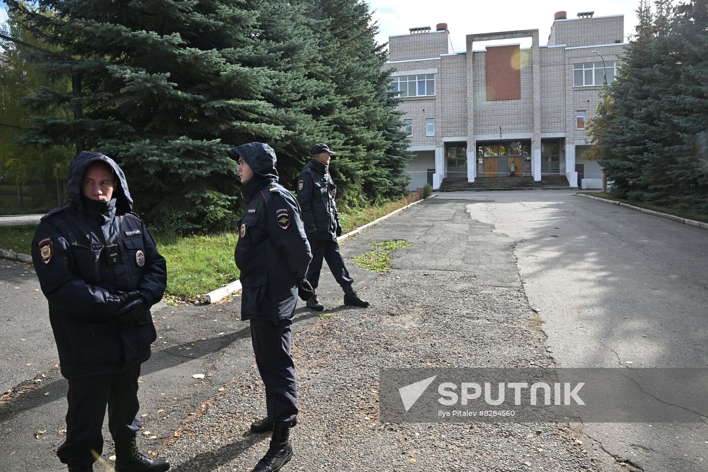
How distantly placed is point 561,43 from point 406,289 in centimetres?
5178

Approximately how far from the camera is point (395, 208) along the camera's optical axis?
2131cm

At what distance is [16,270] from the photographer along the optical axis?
9250 millimetres

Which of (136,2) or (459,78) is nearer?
(136,2)

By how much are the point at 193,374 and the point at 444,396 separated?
7.74 ft

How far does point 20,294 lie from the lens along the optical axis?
7641 mm

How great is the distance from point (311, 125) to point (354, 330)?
26.8ft

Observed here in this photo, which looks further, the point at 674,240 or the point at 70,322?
the point at 674,240

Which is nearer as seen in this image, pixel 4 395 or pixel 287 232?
pixel 287 232

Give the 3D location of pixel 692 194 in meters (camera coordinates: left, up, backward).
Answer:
(-11.47, 1.41, -16.52)

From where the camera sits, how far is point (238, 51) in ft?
36.1

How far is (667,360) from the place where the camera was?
15.4 ft

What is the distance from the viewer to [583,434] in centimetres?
340

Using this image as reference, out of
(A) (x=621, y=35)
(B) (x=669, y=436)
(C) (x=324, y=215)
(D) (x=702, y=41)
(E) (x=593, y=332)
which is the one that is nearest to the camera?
(B) (x=669, y=436)

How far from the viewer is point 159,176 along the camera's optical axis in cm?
1088

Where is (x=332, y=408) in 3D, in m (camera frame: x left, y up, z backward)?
(0.17, -1.37, -3.86)

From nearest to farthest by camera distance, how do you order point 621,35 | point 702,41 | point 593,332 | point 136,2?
point 593,332 < point 136,2 < point 702,41 < point 621,35

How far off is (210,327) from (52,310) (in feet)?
11.0

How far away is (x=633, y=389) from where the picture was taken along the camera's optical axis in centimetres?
407

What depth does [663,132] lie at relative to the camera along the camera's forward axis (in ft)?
60.2

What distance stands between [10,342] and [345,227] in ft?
32.0

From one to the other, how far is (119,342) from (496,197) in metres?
29.4

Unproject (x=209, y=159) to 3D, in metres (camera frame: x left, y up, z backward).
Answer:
(3.15, 1.67, -10.59)
